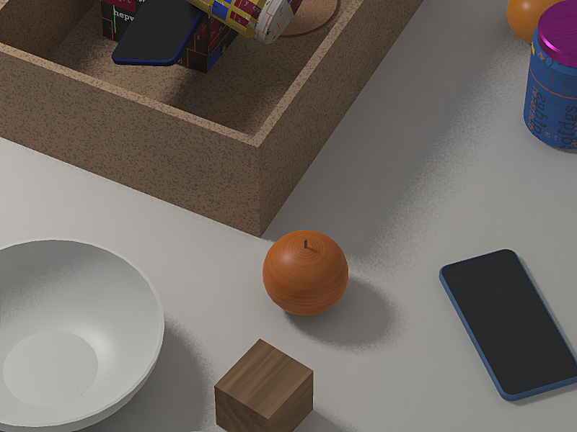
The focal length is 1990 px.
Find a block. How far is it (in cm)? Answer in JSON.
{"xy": [264, 392], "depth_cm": 161.3}
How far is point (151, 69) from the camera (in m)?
1.932
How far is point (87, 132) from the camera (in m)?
1.805
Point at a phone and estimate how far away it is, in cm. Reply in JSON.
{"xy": [509, 325], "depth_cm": 171.7}
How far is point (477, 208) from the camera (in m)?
1.816
